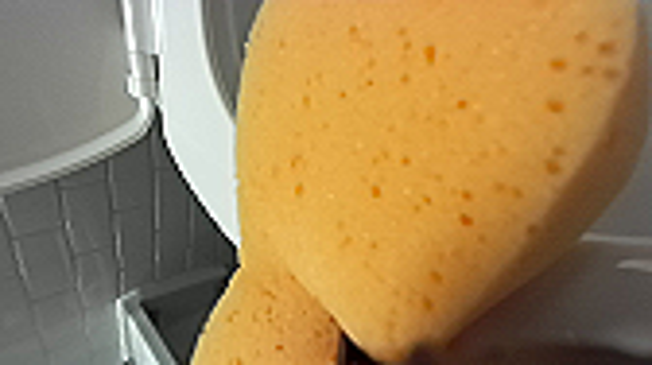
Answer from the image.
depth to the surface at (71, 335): 0.73 meters
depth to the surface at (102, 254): 0.69 meters
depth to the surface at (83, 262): 0.67 meters
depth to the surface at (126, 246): 0.71 meters
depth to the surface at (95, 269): 0.69 meters
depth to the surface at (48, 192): 0.57 meters
